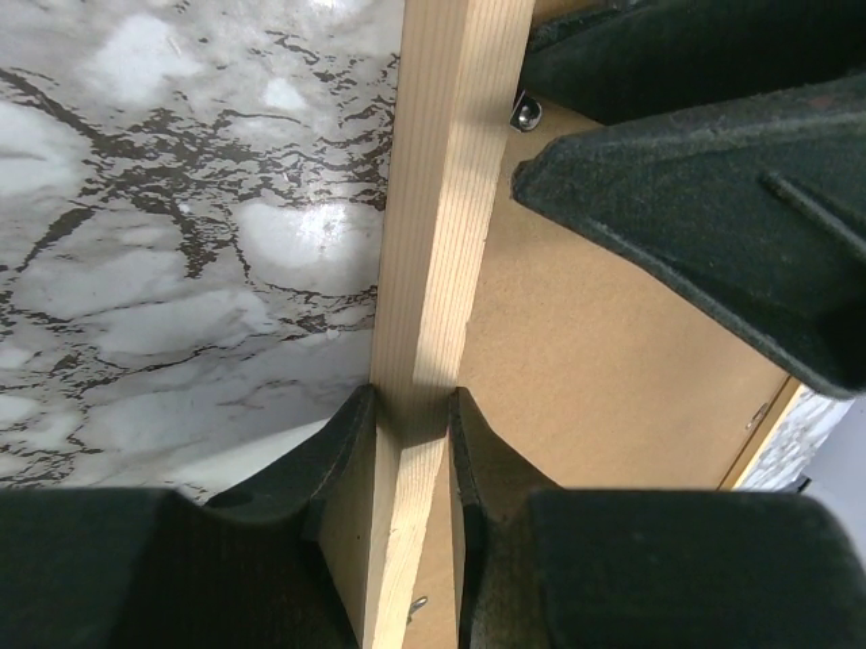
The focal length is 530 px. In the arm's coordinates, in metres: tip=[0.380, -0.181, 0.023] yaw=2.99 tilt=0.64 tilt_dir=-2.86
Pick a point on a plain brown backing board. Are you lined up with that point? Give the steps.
Plain brown backing board: pixel (593, 368)
Spot straight below the gripper: (413, 398)
Error right in the picture ≈ 0.081 m
Error up in the picture ≈ -0.027 m (measured in the arm's xy plane; from this camera angle, the point appears above the landing spot)
Picture right, in the arm's axes = (cos(yaw), sin(yaw)) = (cos(2.99), sin(2.99)) = (-0.989, 0.151)
Picture up, in the arm's axes = (-sin(yaw), cos(yaw)) = (-0.151, -0.989)
Move = error right × picture right + error up × picture up = 0.081 × (-0.989, 0.151) + (-0.027) × (-0.151, -0.989) = (-0.076, 0.039) m
Goal = tip + move = (0.380, -0.181) + (-0.076, 0.039) = (0.304, -0.142) m
Length of the move = √((-0.076)² + 0.039²) = 0.085 m
Lined up (within 0.02 m)? 0.085 ≥ 0.02, so no
